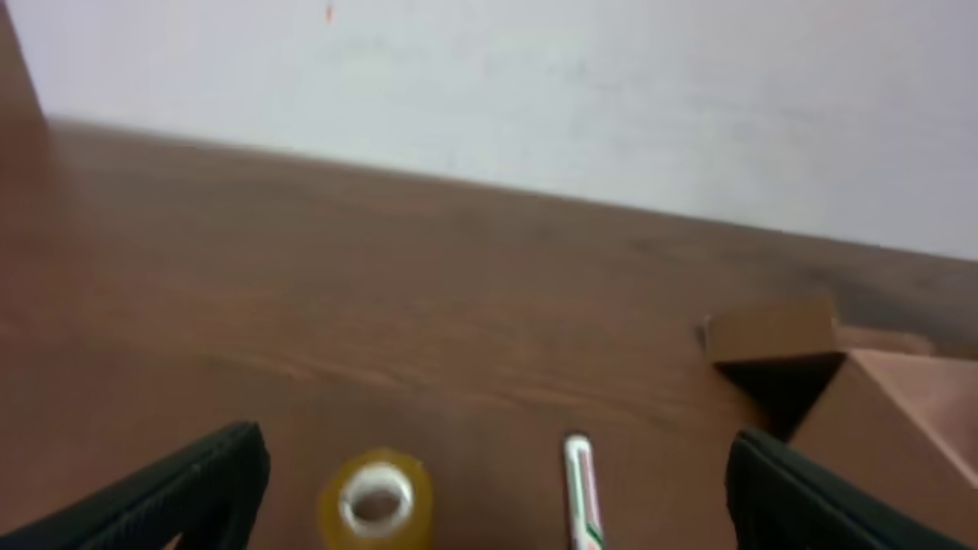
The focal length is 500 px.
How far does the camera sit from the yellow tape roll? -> 0.254 meters
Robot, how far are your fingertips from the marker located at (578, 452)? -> 0.200 meters
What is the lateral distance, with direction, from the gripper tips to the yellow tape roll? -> left 0.061 meters
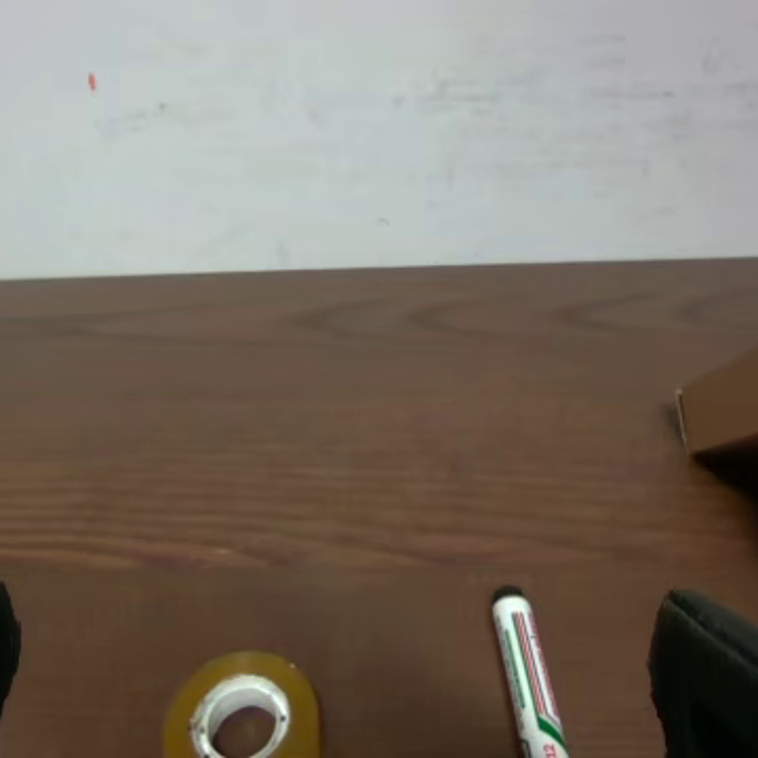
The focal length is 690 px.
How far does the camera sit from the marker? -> 0.274 meters
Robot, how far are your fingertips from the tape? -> 0.177 meters
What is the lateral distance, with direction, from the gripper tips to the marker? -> right 0.074 meters
